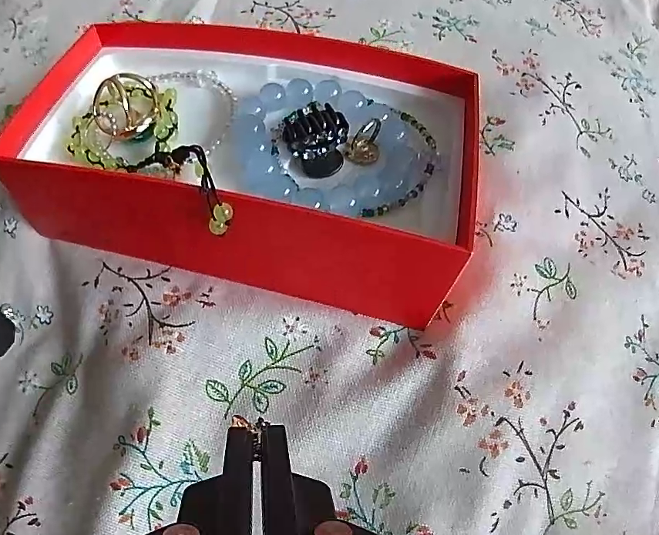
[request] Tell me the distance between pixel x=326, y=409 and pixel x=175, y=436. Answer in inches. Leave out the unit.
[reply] 2.2
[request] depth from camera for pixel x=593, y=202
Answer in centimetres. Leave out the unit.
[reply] 21.7
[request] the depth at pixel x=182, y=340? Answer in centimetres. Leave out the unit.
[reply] 17.5
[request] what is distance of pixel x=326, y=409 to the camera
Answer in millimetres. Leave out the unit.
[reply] 166
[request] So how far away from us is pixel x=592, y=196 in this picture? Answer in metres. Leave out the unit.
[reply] 0.218
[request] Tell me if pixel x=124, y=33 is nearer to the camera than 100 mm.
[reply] no
